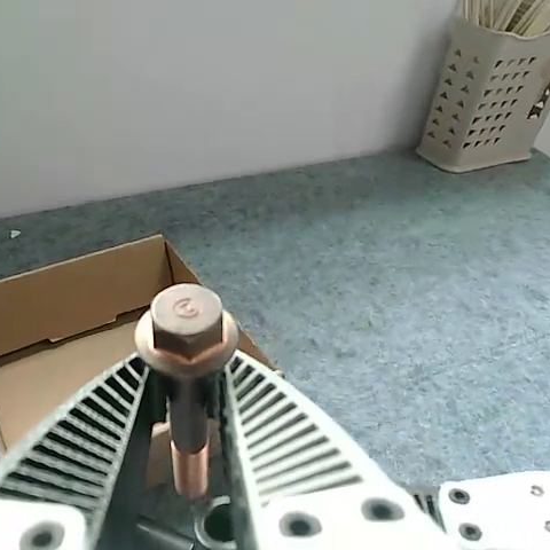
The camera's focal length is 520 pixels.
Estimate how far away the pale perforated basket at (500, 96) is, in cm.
58.3
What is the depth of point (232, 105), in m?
0.527
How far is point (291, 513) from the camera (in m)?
0.075
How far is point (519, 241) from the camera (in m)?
0.513
